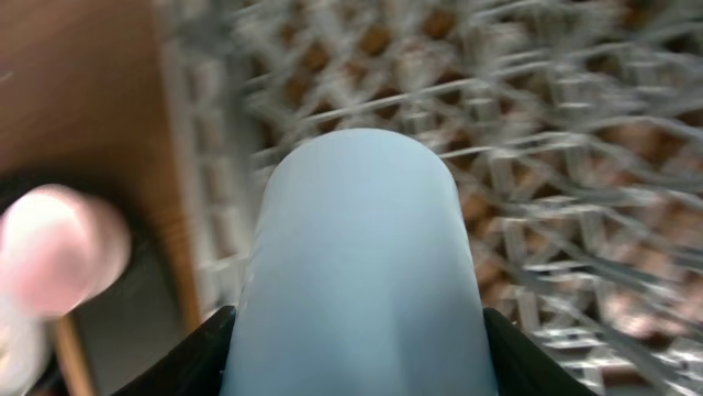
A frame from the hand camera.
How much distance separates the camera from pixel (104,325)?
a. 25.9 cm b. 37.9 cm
b.

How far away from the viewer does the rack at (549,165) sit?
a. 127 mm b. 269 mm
b.

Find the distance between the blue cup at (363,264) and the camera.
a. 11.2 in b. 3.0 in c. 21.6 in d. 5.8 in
b.

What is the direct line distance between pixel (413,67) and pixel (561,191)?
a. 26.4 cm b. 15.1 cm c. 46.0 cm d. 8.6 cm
b.

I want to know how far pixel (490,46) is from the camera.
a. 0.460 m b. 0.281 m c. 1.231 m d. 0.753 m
b.

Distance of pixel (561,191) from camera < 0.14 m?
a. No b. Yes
a.

